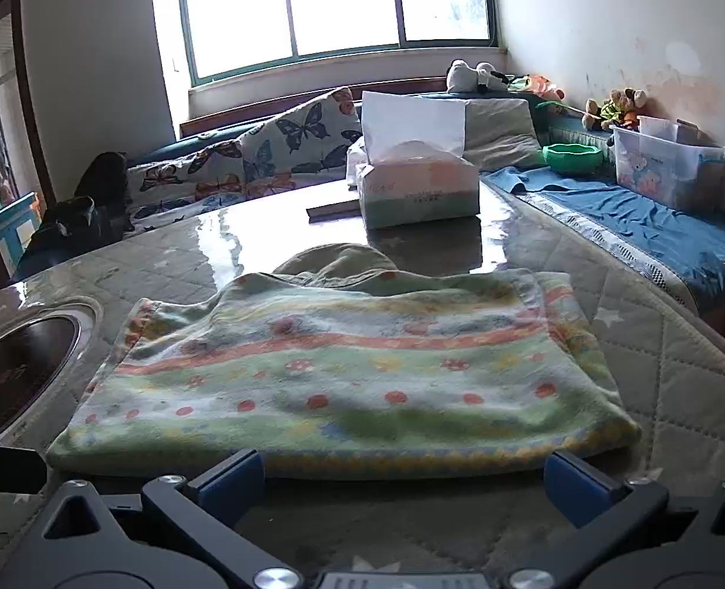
Now find how far the spot at pixel <587, 530> is from the spot at pixel <694, 232>. Answer in millimeters. Leave out the unit. -> 1391
Estimate, in the real 3D scene, the distance from the blue cover near <638, 224> to the spot at pixel <207, 66>. Answer in millimeters. Leave out the unit. -> 2637
